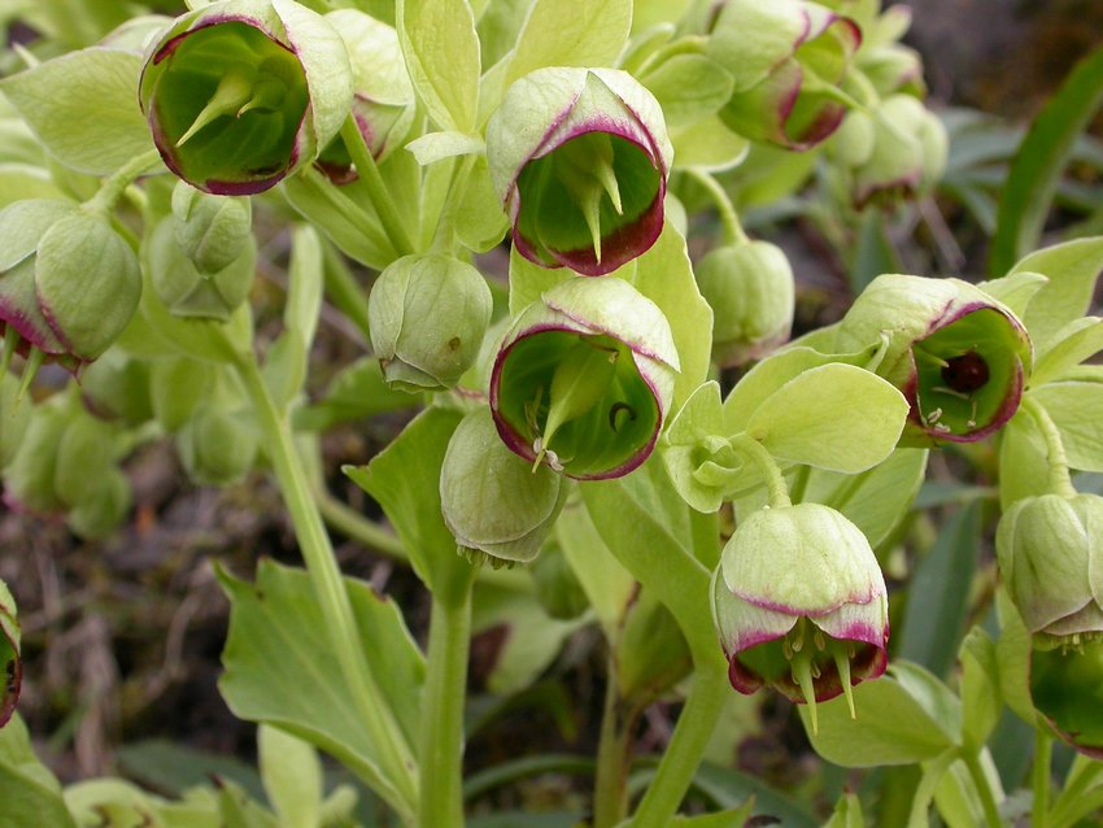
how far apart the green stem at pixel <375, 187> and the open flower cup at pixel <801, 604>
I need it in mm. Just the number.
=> 74
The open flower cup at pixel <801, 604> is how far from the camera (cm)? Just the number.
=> 20.6
